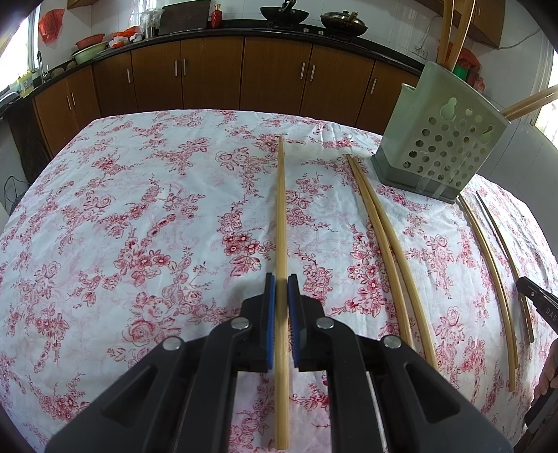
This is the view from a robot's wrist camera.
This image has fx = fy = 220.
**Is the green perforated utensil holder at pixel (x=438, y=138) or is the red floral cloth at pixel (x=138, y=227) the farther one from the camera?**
green perforated utensil holder

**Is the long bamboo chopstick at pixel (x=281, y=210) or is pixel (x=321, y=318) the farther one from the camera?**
long bamboo chopstick at pixel (x=281, y=210)

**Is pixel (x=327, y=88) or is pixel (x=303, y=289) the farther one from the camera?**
pixel (x=327, y=88)

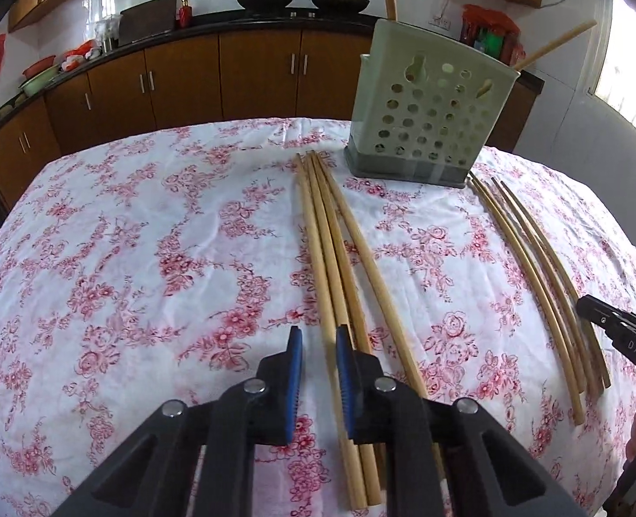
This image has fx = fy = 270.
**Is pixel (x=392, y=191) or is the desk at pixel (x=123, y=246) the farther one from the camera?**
pixel (x=392, y=191)

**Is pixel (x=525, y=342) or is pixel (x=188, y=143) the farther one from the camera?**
pixel (x=188, y=143)

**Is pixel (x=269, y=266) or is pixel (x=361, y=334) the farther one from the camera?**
pixel (x=269, y=266)

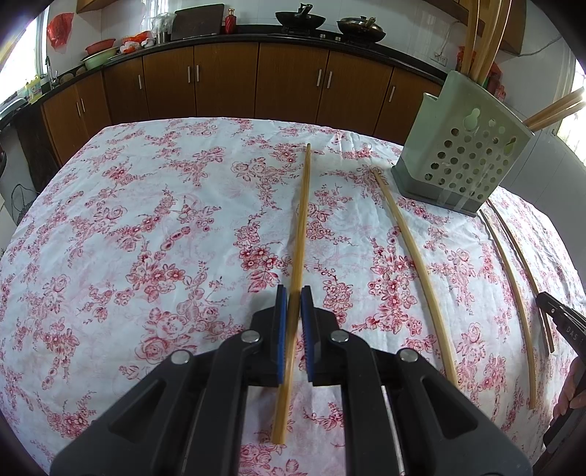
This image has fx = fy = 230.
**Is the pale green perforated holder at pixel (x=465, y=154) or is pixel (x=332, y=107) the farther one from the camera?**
pixel (x=332, y=107)

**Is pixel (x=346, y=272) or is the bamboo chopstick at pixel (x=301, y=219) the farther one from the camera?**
bamboo chopstick at pixel (x=301, y=219)

